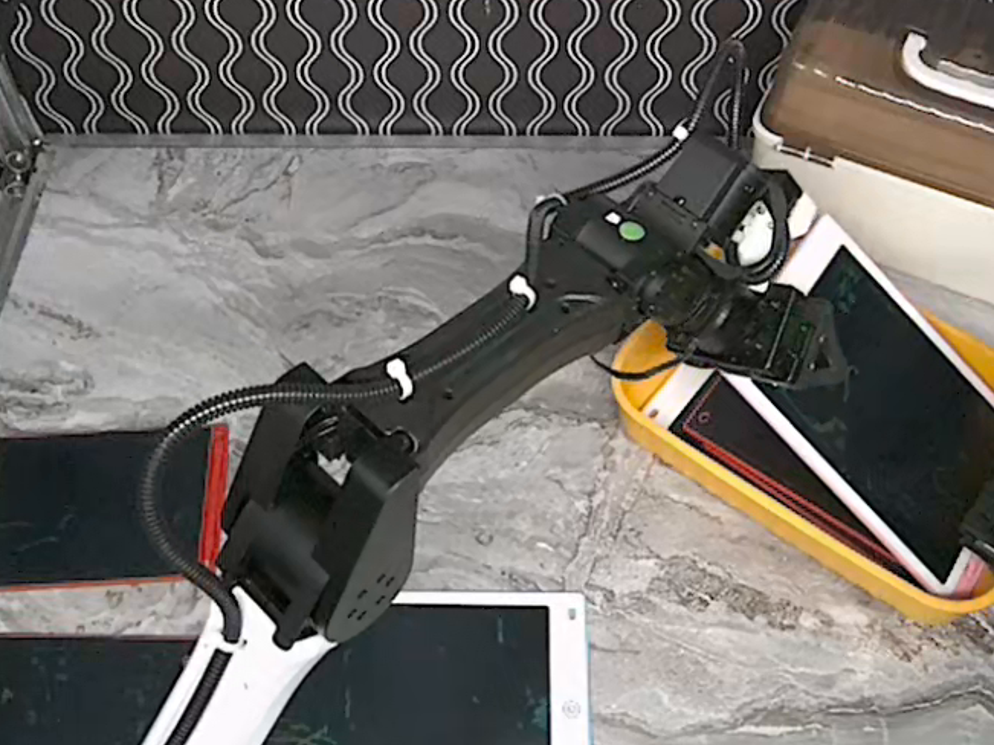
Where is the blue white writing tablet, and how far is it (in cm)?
(469, 722), 85.5 cm
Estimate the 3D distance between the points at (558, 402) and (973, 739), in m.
0.417
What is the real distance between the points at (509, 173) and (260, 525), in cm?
67.1
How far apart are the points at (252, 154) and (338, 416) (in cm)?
66.8
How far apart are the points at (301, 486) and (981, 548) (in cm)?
50.5
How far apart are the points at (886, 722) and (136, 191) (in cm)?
85.6
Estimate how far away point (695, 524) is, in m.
0.955
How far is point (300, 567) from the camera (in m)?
0.584
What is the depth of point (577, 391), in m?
1.033
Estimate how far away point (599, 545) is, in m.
0.941
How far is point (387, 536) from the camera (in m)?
0.549
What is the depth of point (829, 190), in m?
1.051
